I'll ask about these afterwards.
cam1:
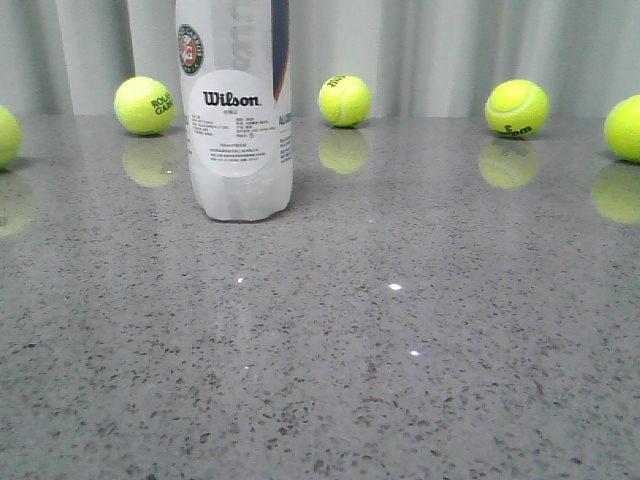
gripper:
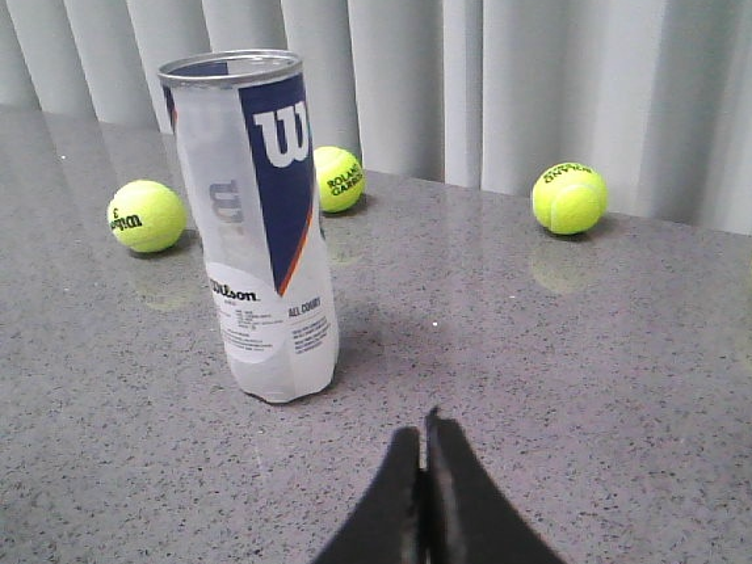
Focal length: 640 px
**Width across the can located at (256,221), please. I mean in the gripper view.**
I'd say 0.07 m.

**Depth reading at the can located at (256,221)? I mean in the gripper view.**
Roughly 0.35 m from the viewpoint.

